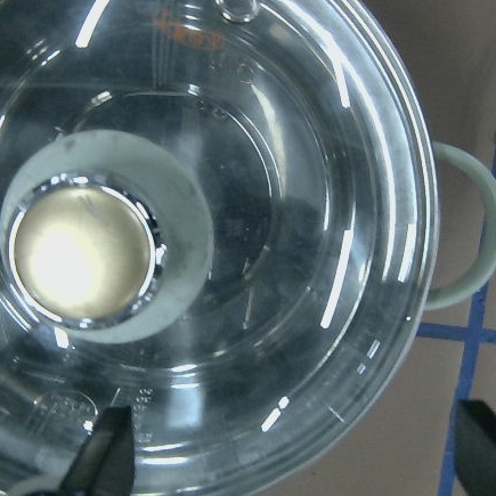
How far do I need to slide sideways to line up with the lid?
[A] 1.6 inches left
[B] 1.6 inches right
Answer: [A]
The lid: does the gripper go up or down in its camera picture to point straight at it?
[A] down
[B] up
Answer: [B]
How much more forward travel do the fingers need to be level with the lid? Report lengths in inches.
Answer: 0.5 inches.
